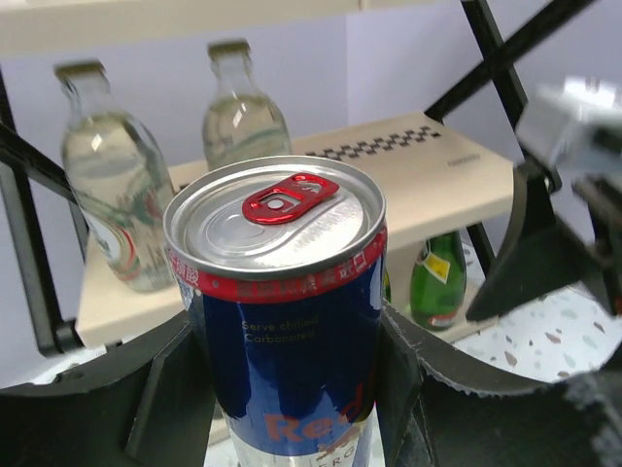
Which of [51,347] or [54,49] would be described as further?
[51,347]

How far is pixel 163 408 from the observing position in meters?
0.083

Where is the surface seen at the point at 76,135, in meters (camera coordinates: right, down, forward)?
(-0.160, -0.067, 0.249)

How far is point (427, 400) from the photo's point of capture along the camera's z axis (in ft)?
0.228

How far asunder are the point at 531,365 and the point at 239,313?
52.5 centimetres

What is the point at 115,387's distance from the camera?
2.53 inches

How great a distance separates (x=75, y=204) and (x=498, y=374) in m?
0.462

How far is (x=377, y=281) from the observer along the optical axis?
3.52 inches

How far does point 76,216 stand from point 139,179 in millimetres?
218

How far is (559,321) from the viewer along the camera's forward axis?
53.7 cm

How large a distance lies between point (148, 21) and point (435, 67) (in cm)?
55.5

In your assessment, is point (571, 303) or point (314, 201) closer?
point (314, 201)

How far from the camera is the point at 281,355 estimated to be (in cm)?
8.3

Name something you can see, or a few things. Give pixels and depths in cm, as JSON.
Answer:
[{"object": "can", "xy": [282, 292], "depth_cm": 7.4}]

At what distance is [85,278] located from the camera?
0.325 m

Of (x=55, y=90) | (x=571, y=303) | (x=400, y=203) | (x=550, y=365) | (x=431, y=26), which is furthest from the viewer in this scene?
(x=431, y=26)

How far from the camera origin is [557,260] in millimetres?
250

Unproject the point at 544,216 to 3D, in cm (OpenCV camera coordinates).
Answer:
(14.1, -1.3, 23.3)
